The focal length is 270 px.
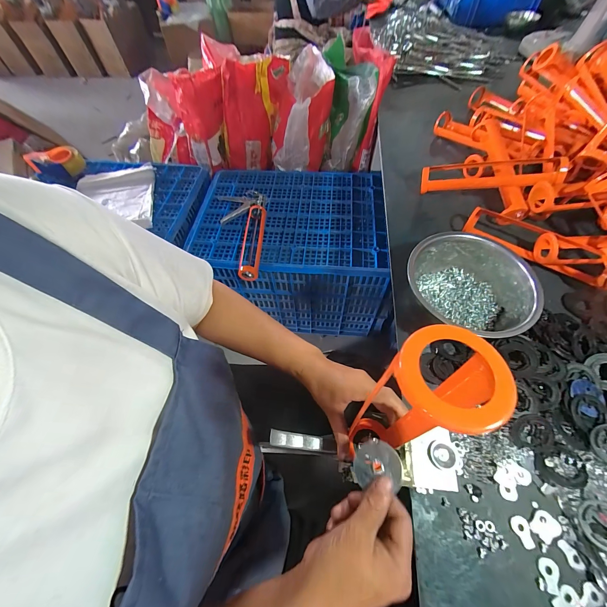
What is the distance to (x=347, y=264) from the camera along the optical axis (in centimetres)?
77.2

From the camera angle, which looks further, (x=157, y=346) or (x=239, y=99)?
(x=239, y=99)

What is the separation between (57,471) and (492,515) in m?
0.424

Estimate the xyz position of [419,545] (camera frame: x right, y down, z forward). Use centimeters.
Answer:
(13.1, 27.4, 30.6)

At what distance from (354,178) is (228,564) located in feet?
3.405

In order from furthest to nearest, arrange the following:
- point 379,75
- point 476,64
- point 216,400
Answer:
point 476,64, point 379,75, point 216,400

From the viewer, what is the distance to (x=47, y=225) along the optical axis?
0.177 meters

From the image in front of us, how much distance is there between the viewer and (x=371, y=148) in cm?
90.4

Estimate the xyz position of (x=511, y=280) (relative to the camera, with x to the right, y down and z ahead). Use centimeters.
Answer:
(34.2, -3.7, 44.5)

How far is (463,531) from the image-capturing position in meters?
0.310

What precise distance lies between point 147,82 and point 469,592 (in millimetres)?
1488

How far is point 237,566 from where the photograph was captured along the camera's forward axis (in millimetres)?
339

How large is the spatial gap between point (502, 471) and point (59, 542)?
430 mm

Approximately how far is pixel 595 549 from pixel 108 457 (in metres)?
0.489

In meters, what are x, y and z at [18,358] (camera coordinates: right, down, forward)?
(-0.161, 0.031, 0.153)

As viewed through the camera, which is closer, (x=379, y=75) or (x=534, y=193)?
(x=534, y=193)

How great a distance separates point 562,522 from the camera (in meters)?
0.311

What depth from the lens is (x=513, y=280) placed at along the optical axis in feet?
1.457

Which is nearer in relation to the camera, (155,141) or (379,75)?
(379,75)

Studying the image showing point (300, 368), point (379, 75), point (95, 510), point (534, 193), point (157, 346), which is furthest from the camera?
point (379, 75)

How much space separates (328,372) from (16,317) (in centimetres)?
28.4

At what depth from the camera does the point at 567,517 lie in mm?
314

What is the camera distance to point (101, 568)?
16.4 centimetres
